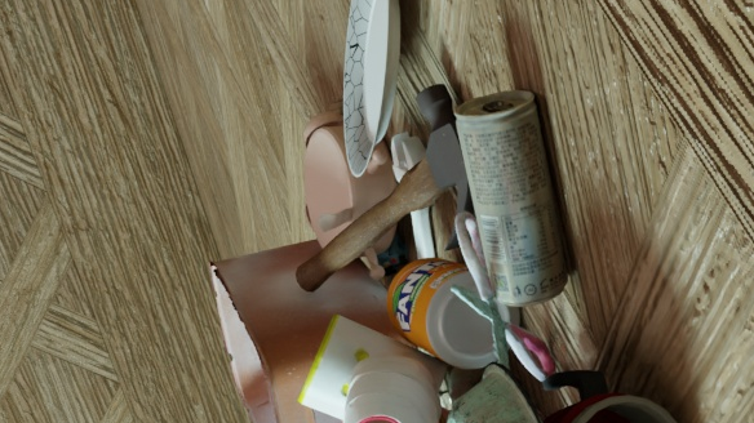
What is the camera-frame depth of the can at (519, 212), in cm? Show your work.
Edges: (491, 94), (536, 302)
Actual span across the line of sight ≈ 14.2 cm
Apparent span = sqrt((536 - 491)^2 + (302 - 94)^2) = 213 px
Focal length ≈ 1180 px
Depth = focal length * actual span / apparent span = 1180 * 14.2 / 213 = 78.7 cm
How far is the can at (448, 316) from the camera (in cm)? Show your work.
Edges: (453, 261), (453, 367)
Actual span across the line of sight ≈ 8.9 cm
Apparent span = 367 - 261 = 106 px
Depth = focal length * actual span / apparent span = 1180 * 8.9 / 106 = 99.1 cm
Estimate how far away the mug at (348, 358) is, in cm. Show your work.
Edges: (327, 327), (426, 369)
Actual span across the line of sight ≈ 9.2 cm
Apparent span = sqrt((426 - 327)^2 + (369 - 327)^2) = 108 px
Depth = focal length * actual span / apparent span = 1180 * 9.2 / 108 = 100.5 cm
